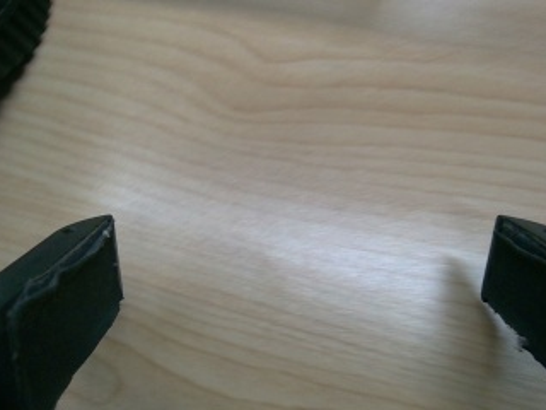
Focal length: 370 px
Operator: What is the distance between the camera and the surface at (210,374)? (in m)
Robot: Its depth is about 0.099 meters.
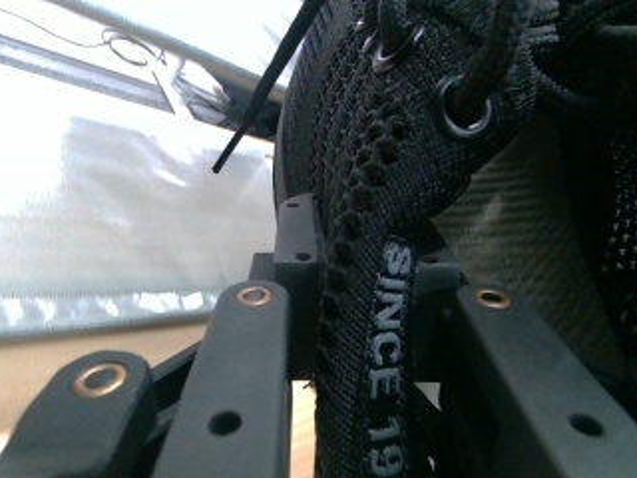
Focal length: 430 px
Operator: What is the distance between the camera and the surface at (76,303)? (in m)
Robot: Its depth is about 0.284 meters.
